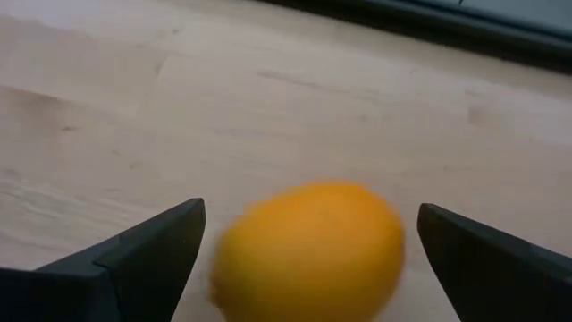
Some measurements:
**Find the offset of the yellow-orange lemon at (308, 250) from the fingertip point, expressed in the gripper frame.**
Left 0.3 cm, down 1.2 cm, back 0.8 cm

